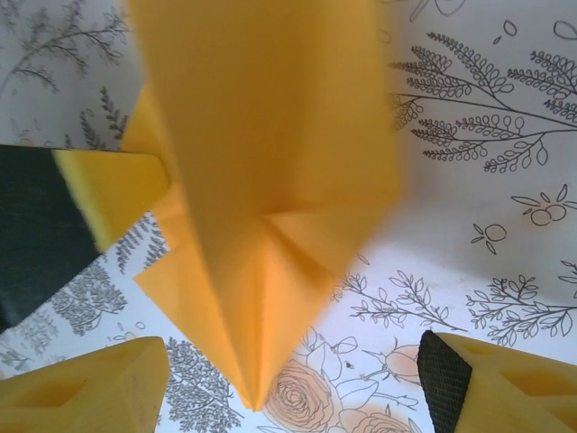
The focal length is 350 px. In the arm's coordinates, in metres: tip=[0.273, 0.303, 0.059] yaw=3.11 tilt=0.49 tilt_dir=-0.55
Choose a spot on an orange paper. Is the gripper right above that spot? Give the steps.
Orange paper: at (261, 108)
Going straight down, the gripper lands at: (345, 285)
Offset right in the picture ≈ -0.030 m
Offset up in the picture ≈ 0.066 m
Picture right, in the arm's axes = (cos(yaw), sin(yaw)) = (cos(3.11), sin(3.11)) = (-1.000, 0.032)
Picture up, in the arm's axes = (-sin(yaw), cos(yaw)) = (-0.032, -1.000)
Move = offset right · picture right + offset up · picture up = -0.030 · (-1.000, 0.032) + 0.066 · (-0.032, -1.000) = (0.028, -0.067) m
Goal = tip + move = (0.273, 0.303) + (0.028, -0.067) = (0.301, 0.236) m
Distance to move = √(0.028² + (-0.067)²) = 0.073 m
Lined up (within 0.02 m)? 0.073 ≥ 0.02, so no
